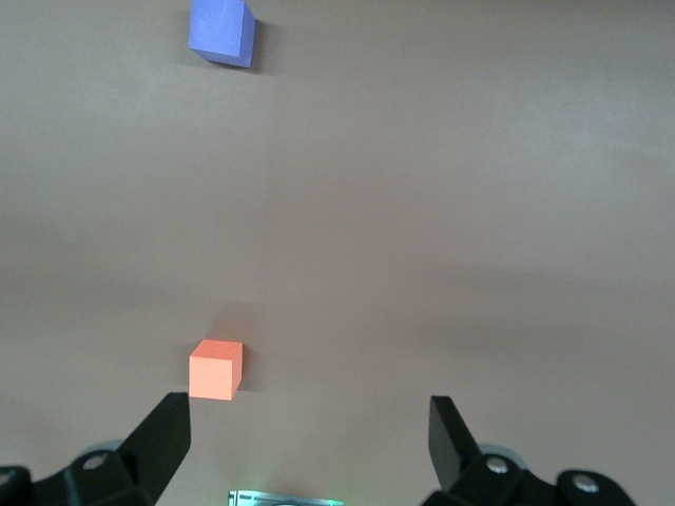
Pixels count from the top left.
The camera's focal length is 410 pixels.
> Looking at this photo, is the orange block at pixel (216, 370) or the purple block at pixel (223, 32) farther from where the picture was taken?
The orange block
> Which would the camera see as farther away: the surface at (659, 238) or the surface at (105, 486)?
The surface at (659, 238)
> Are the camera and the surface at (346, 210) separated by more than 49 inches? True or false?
False
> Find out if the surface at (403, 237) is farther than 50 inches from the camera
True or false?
False
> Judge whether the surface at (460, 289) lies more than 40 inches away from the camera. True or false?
False
